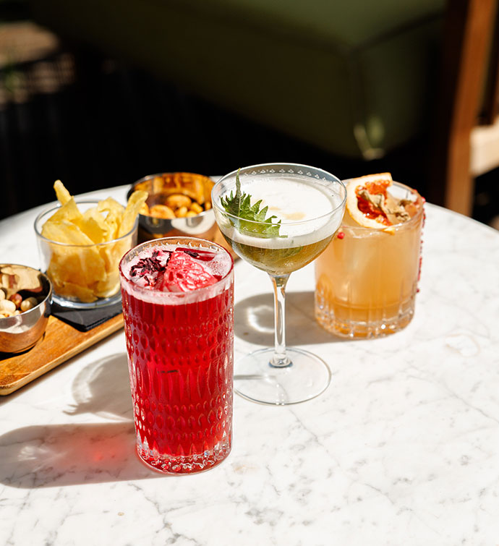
1. Before I do anything, I need to know how wide the red drink in glass near [181, 350] is. In millimeters, please. Number only.
66
2. So which is further, the metal bowl near [176, 223] or the red drink in glass near [181, 350]?
metal bowl
3. Teleop here, how wide is the bowl of potato chip near [85, 246] so I can set the jaws (millimeters)? Number only.
85
4. Looking at this picture, how long is the coupe glass near [281, 258] (millimeters)? Number only.
170
5. Not the length, the width: how wide is the metal bowl near [176, 223] (millimeters)? Number only.
81
6. Determine the length of the coupe glass foot near [280, 378]. In millimeters, please. Number only.
70
7. Estimate how far the coupe glass foot near [280, 378] lies from the metal bowl near [176, 223] in the physical scene. In millimeters, please. Number only.
177
